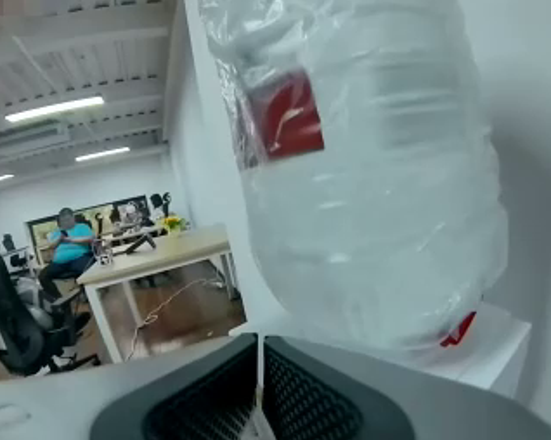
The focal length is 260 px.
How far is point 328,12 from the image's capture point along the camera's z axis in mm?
144

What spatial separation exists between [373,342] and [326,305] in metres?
0.054

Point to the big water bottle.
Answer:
(347,103)

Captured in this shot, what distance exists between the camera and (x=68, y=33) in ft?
5.315

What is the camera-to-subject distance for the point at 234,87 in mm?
213

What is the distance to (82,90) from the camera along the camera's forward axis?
284.9 centimetres

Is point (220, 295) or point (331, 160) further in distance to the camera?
point (220, 295)

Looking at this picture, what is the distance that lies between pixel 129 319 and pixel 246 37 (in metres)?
2.765

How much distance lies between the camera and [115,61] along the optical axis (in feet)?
8.432

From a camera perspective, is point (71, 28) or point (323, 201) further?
point (71, 28)

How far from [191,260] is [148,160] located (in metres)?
3.304

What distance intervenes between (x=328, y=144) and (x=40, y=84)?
3994 millimetres

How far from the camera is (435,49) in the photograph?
145 millimetres

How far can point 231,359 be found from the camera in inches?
3.42

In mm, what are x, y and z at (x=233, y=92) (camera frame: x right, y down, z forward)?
(-38, -114, 218)

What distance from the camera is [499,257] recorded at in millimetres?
189

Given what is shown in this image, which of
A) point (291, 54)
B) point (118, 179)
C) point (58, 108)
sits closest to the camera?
point (291, 54)

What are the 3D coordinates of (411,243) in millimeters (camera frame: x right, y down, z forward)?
(95, 17, 171)
